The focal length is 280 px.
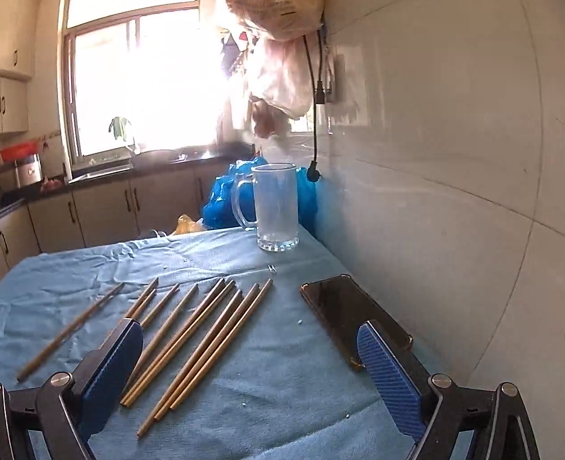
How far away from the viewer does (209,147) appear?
1866 millimetres

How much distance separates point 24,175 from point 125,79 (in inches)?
41.75

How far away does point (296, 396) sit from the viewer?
0.712 ft

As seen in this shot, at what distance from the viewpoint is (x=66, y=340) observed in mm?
252

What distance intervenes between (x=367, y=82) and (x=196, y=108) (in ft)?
5.64

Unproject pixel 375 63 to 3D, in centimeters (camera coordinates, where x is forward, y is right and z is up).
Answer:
(41.9, 17.8, 30.4)

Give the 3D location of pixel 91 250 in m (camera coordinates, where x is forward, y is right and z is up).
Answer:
(0.510, -0.427, -0.042)

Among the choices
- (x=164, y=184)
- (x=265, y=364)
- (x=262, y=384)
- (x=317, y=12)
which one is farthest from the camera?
(x=164, y=184)

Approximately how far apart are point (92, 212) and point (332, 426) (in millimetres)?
1597

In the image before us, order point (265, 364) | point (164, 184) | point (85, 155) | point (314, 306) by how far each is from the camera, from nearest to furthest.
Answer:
point (265, 364), point (314, 306), point (164, 184), point (85, 155)

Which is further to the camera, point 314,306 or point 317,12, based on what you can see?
point 317,12

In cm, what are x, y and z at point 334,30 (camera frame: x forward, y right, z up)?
(49.6, 13.2, 44.8)

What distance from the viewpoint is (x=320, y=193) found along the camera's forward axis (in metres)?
0.76

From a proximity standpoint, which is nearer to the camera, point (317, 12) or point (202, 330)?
point (202, 330)

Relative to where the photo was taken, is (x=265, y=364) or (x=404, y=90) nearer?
(x=265, y=364)

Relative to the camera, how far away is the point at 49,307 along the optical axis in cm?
30.7

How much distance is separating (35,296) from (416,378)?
54.4cm

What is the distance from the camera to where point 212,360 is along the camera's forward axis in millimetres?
253

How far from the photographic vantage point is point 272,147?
113.9 centimetres

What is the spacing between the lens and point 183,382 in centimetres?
22.1

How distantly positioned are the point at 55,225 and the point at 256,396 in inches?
65.67

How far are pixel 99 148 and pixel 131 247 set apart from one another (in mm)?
1766

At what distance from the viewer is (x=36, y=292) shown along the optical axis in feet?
1.11
